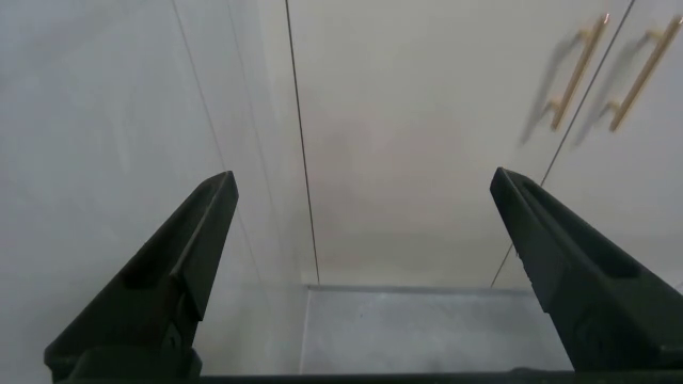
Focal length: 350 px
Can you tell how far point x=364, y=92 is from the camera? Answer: Depth: 47.1 cm.
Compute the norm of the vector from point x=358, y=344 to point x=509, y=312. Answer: The distance is about 39.9 cm.
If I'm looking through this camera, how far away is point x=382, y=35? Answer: 41.6 cm from the camera.
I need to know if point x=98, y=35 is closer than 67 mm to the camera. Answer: No
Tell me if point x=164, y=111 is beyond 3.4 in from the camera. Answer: Yes
